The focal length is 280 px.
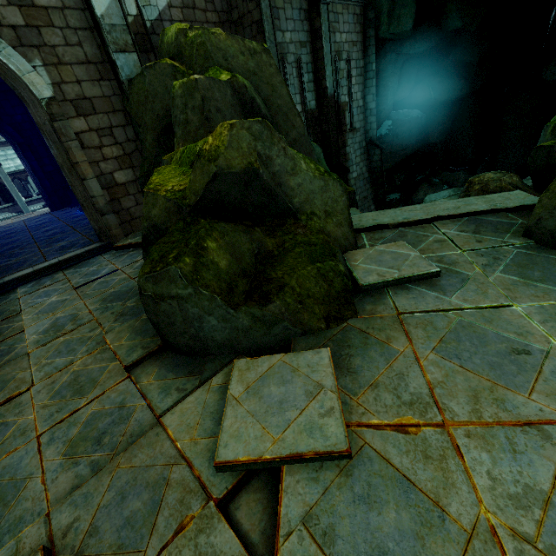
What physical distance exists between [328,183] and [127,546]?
4556 millimetres

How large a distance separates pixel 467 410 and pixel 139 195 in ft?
28.5

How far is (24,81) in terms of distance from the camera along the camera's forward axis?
19.2ft

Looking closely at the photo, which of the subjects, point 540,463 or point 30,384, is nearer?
point 540,463

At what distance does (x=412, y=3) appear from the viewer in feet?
41.2

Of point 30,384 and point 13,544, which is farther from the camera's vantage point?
point 30,384

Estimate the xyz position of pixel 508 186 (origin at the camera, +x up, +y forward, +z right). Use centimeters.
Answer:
(185, 562, 467)

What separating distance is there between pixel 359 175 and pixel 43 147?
55.4ft

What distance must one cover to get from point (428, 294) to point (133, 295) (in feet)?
15.6

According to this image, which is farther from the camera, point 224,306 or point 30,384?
point 30,384

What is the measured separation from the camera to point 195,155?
16.0ft

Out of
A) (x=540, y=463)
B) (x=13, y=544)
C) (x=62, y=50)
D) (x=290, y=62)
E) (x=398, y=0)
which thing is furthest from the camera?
(x=398, y=0)

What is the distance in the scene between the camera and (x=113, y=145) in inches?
286

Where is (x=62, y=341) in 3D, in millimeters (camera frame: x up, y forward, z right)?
(-961, 4184, -3249)

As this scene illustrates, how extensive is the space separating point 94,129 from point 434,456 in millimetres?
9010

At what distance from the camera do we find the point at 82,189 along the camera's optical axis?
7.02m

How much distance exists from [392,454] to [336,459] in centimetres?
39

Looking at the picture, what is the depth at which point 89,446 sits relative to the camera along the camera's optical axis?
259 cm

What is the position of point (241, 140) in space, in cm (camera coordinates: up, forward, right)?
(186, 376, -50)

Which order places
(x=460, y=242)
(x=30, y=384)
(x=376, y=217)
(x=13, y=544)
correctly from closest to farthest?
(x=13, y=544), (x=30, y=384), (x=460, y=242), (x=376, y=217)

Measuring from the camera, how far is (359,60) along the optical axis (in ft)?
44.5

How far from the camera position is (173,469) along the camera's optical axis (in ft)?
7.32

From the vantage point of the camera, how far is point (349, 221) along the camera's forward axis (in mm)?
4602
